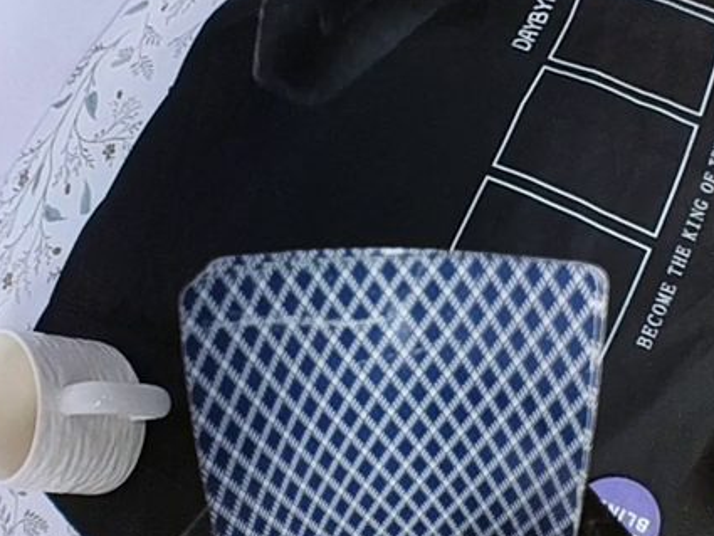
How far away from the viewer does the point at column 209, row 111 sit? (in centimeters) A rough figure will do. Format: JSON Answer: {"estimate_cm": 38}
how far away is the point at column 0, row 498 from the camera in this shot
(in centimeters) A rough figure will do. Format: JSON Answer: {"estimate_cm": 37}
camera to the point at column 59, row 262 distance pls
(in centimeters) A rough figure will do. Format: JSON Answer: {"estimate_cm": 40}
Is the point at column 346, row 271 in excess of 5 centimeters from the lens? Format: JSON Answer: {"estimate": true}
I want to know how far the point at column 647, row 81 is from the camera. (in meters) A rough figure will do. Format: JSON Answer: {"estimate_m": 0.28}
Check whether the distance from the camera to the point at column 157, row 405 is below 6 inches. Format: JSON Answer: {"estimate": false}
